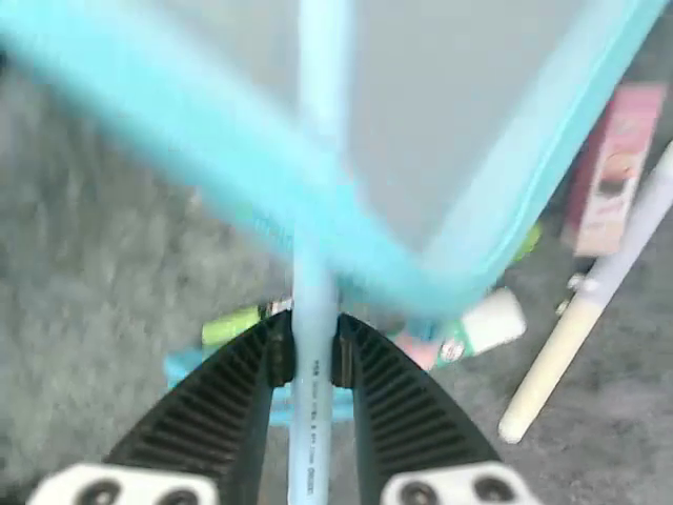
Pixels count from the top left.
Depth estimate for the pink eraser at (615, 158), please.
6.9 inches.

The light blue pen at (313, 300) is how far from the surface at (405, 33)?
4.2 inches.

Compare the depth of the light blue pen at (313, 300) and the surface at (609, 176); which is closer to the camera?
The light blue pen at (313, 300).

